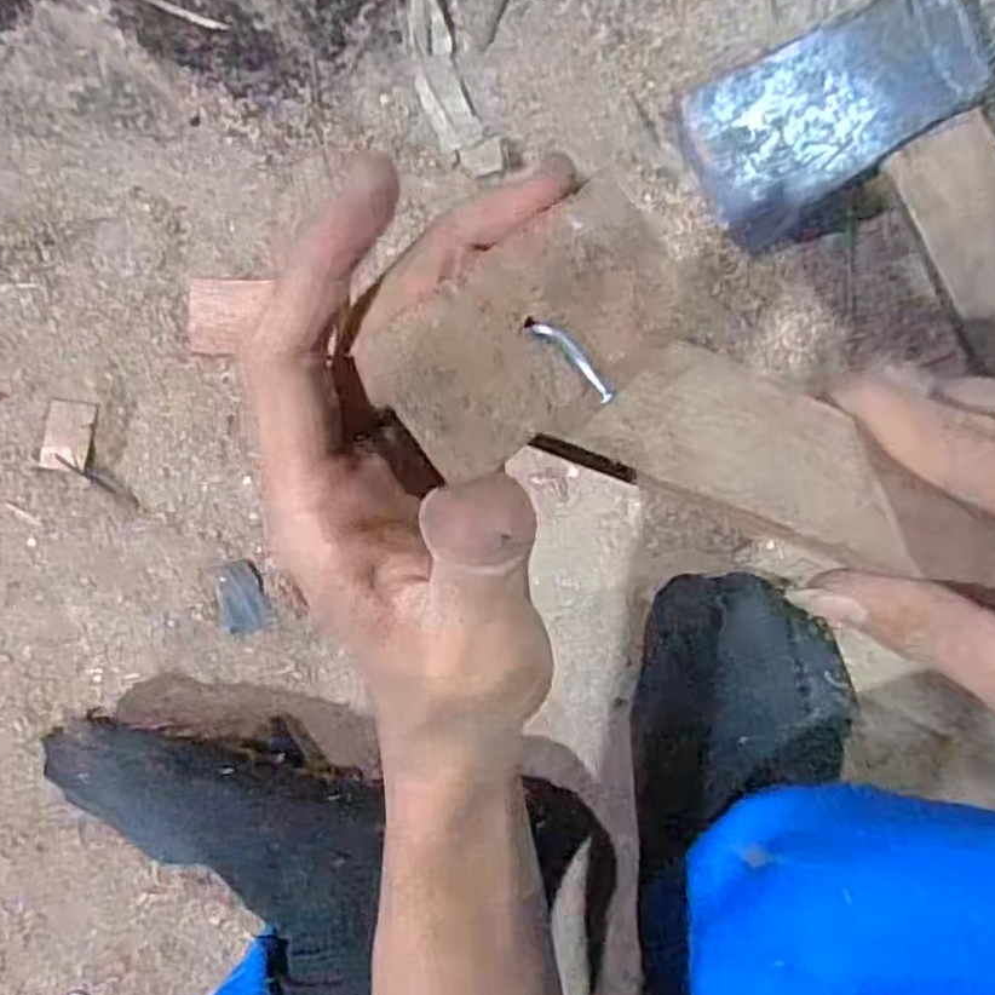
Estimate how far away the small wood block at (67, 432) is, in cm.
44.4
